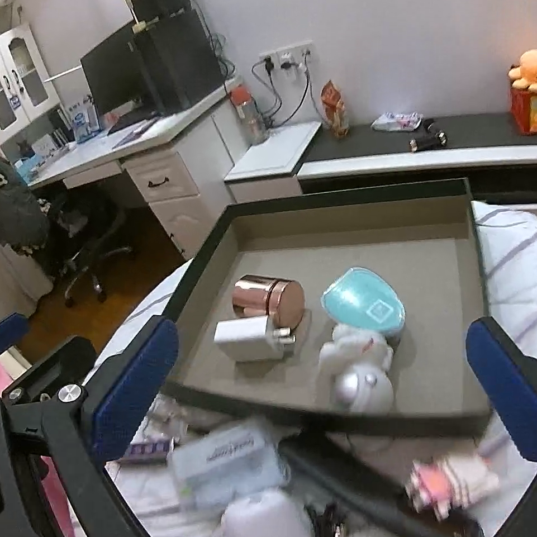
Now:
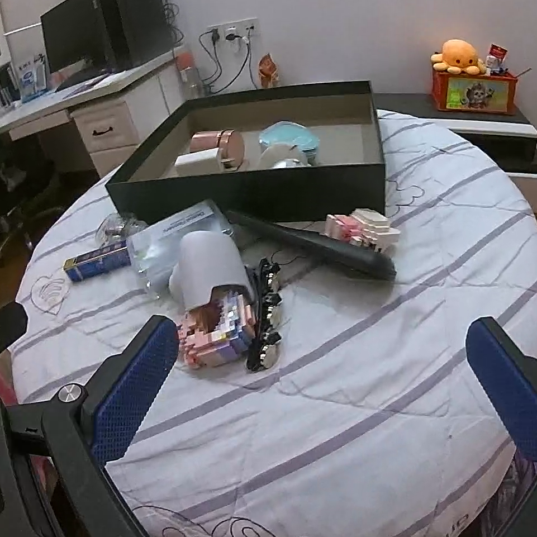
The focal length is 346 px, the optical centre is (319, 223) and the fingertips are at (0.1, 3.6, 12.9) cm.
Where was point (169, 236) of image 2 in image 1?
[214, 470]
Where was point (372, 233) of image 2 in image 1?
[464, 493]
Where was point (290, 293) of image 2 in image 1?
out of view
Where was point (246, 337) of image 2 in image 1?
out of view
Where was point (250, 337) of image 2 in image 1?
out of view
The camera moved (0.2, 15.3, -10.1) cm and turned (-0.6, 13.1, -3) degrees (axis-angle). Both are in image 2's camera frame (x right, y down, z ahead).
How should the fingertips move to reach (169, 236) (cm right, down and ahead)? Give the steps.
Same point in image 1: (214, 470)
Lens distortion: too large to triangulate
Depth ≈ 26.9 cm
Right of the camera ≈ -12.5 cm
Down from the camera ≈ 1.1 cm
From the fingertips = (right, down, depth) - fingertips = (-12.5, 1.1, 26.9) - (0.1, 3.6, 12.9) = (-12.6, -2.5, 14.0) cm
Would the fingertips close on that exact spot? no
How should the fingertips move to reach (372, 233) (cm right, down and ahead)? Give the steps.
Same point in image 1: (464, 493)
Lens distortion: too large to triangulate
Depth ≈ 25.8 cm
Right of the camera = (x - centre x) · depth / focal length = (372 - 319) · 25.8 / 346 = 4.0 cm
Down from the camera = (y - centre y) · depth / focal length = (233 - 223) · 25.8 / 346 = 0.7 cm
From the fingertips = (right, down, depth) - fingertips = (4.0, 0.7, 25.8) - (0.1, 3.6, 12.9) = (3.9, -2.9, 12.9) cm
Would the fingertips close on that exact spot? no
